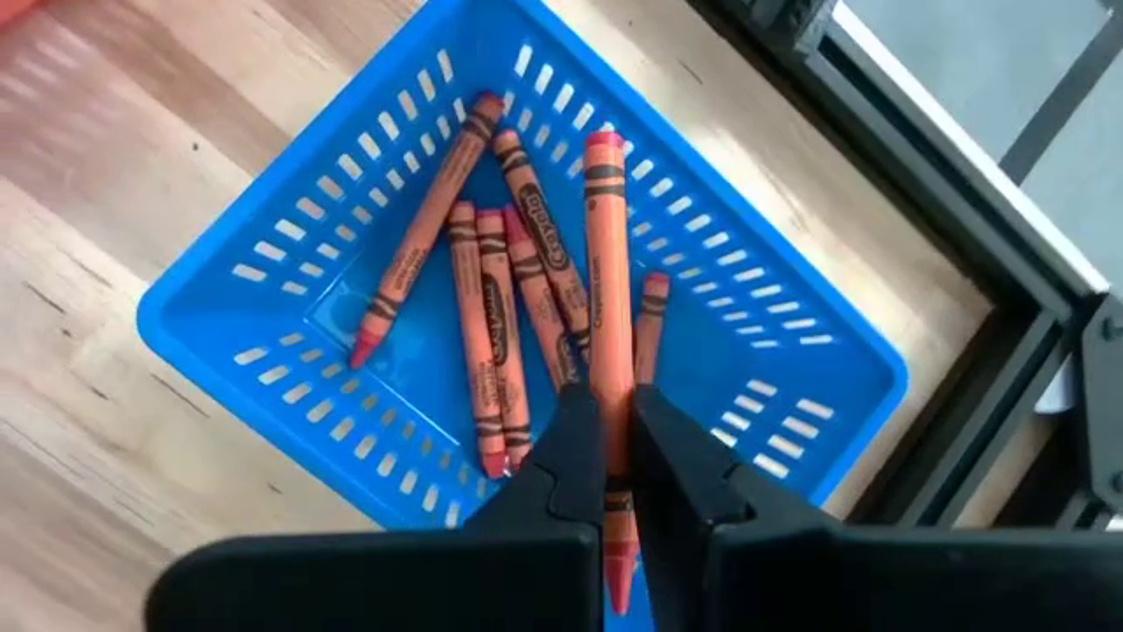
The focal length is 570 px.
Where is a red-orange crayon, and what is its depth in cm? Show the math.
Location: (462, 218)
Opposite edges: (458, 202), (495, 475)
Size in pixels = √((495 − 458)² + (475 − 202)²) = 275 px
Actual size ≈ 8.6 cm
Distance from the camera = focal length × actual size ÷ size in pixels = 570 × 8.6 ÷ 275 = 17.8 cm
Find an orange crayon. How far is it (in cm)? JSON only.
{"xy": [529, 265], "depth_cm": 17.9}
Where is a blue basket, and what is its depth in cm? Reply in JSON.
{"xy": [781, 369], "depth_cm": 18.6}
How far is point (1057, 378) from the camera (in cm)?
20.7
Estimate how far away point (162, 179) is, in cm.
16.9
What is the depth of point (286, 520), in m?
0.177
